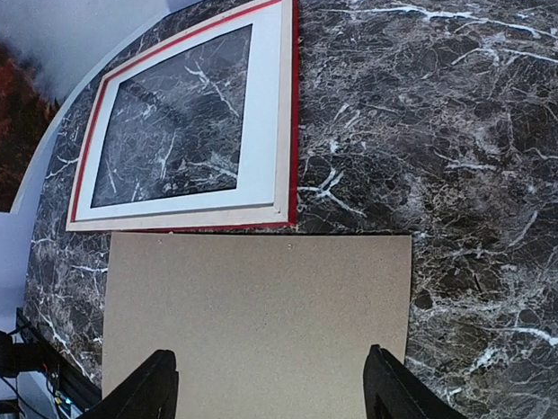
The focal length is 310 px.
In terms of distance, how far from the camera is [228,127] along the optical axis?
1.206ft

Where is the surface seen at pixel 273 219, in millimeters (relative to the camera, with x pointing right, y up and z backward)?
(-5, -10, -289)

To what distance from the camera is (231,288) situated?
1.015ft

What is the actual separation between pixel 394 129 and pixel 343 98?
0.066 meters

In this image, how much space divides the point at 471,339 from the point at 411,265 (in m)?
0.085

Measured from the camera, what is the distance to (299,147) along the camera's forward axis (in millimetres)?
318

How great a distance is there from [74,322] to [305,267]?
0.436m

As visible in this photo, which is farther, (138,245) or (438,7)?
(138,245)

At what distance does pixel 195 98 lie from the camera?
1.341ft

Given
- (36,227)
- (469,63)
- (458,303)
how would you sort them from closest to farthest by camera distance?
(458,303)
(469,63)
(36,227)

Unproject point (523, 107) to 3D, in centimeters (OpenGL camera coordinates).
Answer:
(23.9, 9.9, -22.4)

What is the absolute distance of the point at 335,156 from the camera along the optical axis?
299mm

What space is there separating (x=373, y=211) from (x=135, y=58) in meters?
0.520

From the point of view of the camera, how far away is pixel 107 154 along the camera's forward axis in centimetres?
48.3

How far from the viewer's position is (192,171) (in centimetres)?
37.7

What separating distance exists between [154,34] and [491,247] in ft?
2.162

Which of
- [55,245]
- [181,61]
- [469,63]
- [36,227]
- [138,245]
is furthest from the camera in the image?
[36,227]

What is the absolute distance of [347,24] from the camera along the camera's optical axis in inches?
12.99

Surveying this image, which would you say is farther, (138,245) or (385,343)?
(138,245)

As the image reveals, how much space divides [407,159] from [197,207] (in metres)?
0.236

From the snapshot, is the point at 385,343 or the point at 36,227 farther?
the point at 36,227

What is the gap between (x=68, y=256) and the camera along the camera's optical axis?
47.7 cm

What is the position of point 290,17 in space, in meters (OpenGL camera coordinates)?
(0.017, 0.250, -0.348)
